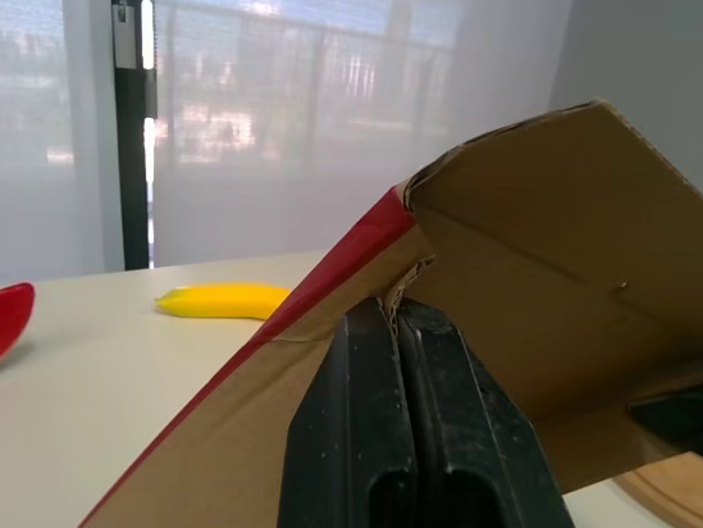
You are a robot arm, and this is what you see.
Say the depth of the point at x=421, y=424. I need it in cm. roughly 6.4 centimeters
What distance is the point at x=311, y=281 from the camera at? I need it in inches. roughly 4.3 inches
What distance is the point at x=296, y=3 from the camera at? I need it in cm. roughly 79.2 centimeters
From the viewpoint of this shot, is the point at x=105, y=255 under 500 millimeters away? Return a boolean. false
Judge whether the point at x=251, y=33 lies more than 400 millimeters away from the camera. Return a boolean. true
